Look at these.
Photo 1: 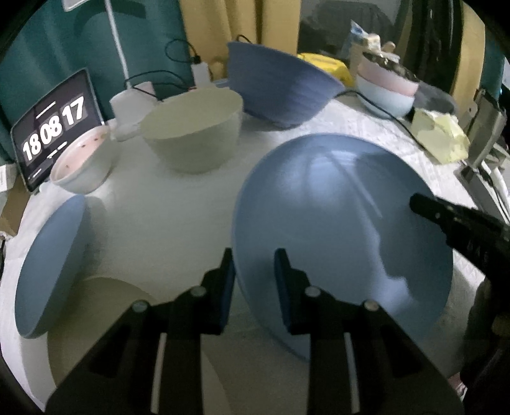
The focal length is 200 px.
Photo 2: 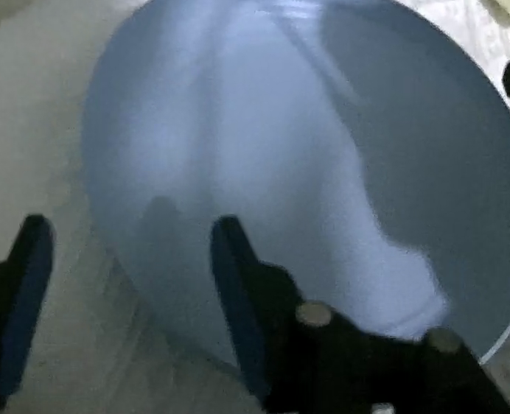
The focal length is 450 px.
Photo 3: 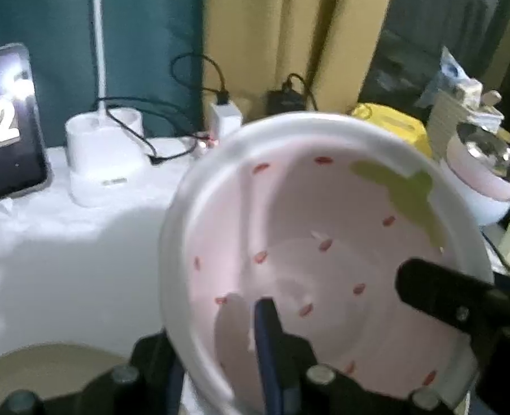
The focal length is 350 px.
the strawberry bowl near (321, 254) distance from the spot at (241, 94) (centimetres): 34.4
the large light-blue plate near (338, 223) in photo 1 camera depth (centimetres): 15.5
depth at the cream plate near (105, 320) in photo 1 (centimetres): 11.2
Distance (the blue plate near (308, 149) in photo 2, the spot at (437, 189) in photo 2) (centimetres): 6.4
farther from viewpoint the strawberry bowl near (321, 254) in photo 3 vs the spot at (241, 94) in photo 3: spot at (241, 94) in photo 3
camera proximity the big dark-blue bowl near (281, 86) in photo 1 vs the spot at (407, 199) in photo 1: spot at (407, 199) in photo 1
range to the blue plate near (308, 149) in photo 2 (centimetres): 19.0
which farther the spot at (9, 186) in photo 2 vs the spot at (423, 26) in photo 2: spot at (423, 26) in photo 2
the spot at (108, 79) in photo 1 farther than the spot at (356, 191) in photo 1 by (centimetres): 8.4
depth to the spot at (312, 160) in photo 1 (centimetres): 17.3
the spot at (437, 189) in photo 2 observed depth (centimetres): 19.5
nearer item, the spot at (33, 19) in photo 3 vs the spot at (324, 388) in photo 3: spot at (324, 388) in photo 3
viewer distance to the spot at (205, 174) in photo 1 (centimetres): 21.5
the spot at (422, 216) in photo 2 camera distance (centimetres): 18.8
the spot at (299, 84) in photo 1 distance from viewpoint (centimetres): 17.1
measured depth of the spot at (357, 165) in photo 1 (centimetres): 17.5
